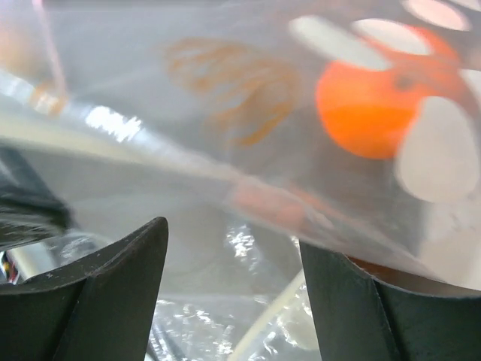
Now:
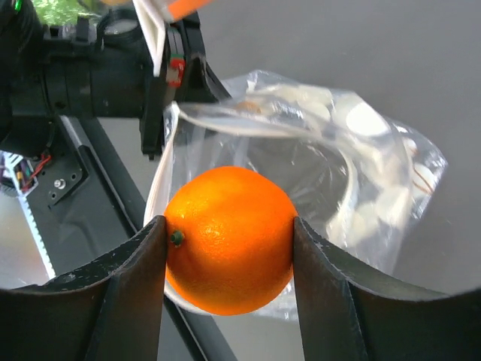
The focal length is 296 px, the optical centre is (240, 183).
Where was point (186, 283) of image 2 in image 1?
moved
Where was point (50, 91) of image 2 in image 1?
moved
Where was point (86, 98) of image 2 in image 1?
moved
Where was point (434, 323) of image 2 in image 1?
on the gripper
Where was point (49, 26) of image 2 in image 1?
moved
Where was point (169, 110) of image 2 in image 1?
moved
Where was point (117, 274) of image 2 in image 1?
on the gripper
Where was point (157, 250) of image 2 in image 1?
on the gripper
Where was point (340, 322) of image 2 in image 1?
on the gripper
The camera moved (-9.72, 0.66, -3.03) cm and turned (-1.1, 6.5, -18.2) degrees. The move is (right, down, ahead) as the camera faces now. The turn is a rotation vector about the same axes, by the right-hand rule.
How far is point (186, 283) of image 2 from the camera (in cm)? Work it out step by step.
Same point in image 1: it moved, so can't triangulate
Depth by eye ~ 12.7 cm
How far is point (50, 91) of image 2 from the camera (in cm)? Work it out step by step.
Same point in image 1: it moved, so can't triangulate
Depth by eye ~ 17.8 cm
